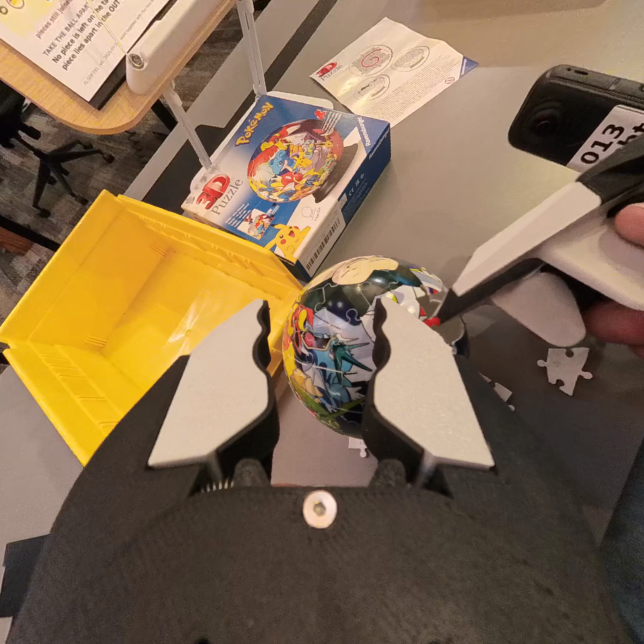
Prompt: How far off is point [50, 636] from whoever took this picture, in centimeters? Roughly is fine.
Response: roughly 4 cm

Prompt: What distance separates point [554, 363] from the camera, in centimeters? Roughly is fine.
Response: roughly 22 cm

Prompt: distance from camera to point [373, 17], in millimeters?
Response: roughly 444 mm

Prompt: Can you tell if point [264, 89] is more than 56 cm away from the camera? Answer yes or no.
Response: no

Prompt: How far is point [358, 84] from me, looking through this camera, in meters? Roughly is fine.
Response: roughly 0.40 m

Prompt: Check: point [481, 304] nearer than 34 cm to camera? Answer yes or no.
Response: yes

